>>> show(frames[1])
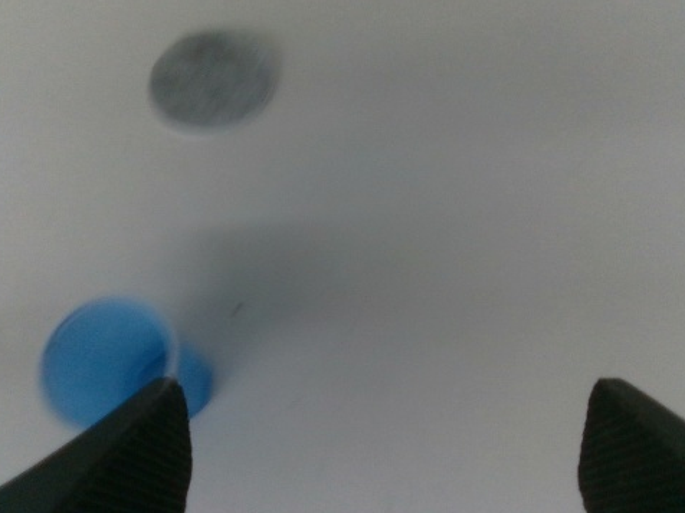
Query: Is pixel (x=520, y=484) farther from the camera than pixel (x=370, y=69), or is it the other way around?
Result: pixel (x=370, y=69)
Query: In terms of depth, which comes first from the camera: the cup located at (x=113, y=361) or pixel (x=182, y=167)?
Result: cup located at (x=113, y=361)
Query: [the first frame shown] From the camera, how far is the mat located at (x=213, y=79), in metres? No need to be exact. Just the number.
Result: 0.46
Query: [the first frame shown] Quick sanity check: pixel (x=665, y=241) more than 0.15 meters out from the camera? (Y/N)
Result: Y
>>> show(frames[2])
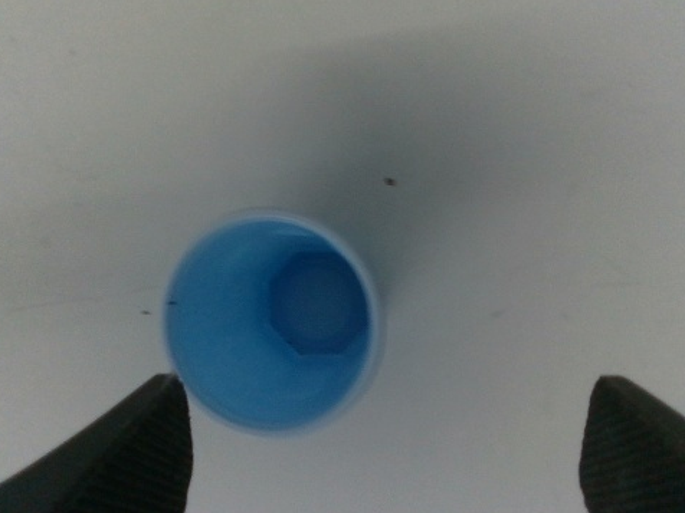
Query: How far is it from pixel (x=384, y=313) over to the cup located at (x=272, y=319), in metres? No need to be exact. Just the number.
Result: 0.05
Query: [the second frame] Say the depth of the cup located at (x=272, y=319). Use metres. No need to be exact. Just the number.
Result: 0.27
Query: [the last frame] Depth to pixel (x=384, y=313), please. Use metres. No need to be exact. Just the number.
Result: 0.27
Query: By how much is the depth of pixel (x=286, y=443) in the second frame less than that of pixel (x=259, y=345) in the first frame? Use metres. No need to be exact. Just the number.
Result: 0.11
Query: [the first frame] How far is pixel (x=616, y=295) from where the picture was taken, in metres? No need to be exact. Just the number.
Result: 0.36
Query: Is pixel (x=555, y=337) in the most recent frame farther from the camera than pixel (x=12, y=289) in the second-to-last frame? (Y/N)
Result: N
